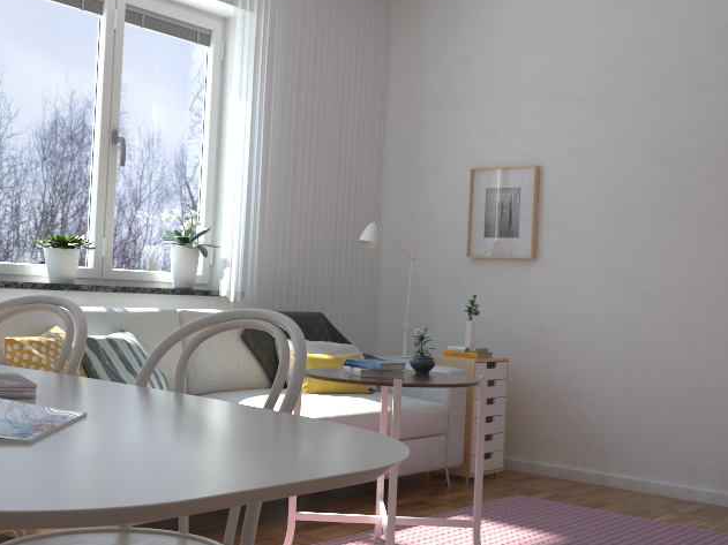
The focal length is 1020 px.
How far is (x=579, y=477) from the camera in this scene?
5.52 meters

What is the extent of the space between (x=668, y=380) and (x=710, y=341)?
0.30m

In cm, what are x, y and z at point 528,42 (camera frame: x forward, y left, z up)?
(586, -94, 132)

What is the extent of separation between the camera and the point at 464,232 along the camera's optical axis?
6068 mm

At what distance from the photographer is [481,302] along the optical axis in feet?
19.6

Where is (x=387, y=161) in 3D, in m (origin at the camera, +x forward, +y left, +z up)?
(6.45, -0.14, 0.70)

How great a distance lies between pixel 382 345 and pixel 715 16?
2695 millimetres

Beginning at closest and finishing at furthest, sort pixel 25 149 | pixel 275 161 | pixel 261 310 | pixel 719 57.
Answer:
pixel 261 310
pixel 25 149
pixel 719 57
pixel 275 161

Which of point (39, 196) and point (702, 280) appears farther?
point (702, 280)

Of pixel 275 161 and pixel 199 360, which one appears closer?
pixel 199 360

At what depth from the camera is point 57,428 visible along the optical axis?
48.9 inches

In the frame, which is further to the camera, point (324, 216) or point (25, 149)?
point (324, 216)

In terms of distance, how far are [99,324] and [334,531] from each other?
52.0 inches

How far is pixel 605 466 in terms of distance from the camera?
17.9ft

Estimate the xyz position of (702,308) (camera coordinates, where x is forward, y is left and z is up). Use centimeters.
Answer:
(517, -170, -18)

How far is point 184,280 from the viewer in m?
5.27

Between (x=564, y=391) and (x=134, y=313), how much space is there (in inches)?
95.6

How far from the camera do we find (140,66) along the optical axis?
525 centimetres

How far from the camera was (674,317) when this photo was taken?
5257mm

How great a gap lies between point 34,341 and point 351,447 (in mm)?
2836

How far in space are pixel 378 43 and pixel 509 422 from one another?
2.41 metres

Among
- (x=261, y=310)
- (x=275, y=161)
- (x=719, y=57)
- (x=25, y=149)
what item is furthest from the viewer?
(x=275, y=161)

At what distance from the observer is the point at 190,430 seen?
51.3 inches
